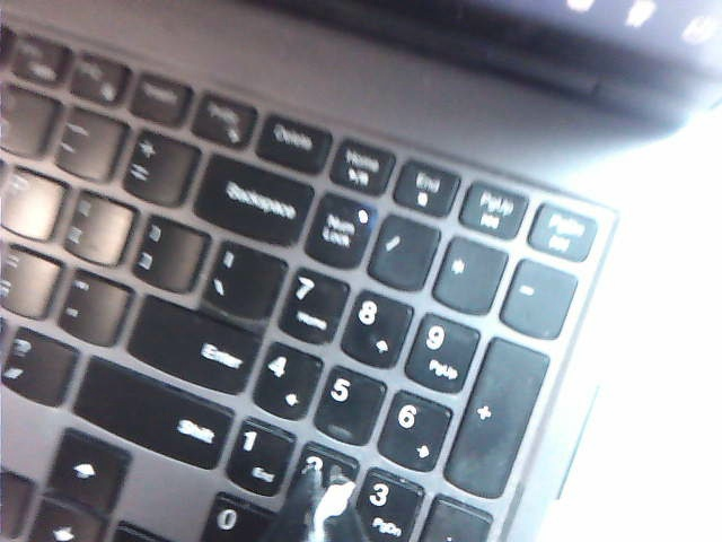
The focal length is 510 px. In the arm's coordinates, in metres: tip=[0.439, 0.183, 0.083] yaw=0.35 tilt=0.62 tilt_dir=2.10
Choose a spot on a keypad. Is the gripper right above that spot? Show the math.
Keypad: pixel (384, 373)
Going straight down, the gripper lands at: (340, 438)
Offset right in the picture ≈ 0.010 m
Offset up in the picture ≈ 0.015 m
Picture right, in the arm's axes = (cos(yaw), sin(yaw)) = (cos(0.35), sin(0.35)) = (0.939, 0.343)
Picture up, in the arm's axes = (-sin(yaw), cos(yaw)) = (-0.343, 0.939)
Move = offset right * picture right + offset up * picture up = 0.010 * (0.939, 0.343) + 0.015 * (-0.343, 0.939) = (0.004, 0.018) m
New position = tip + move = (0.439, 0.183) + (0.004, 0.018) = (0.443, 0.201) m
Distance to move = sqrt(0.004^2 + 0.018^2) = 0.018 m
Lined up (within 0.02 m)? 0.018 < 0.02, so yes
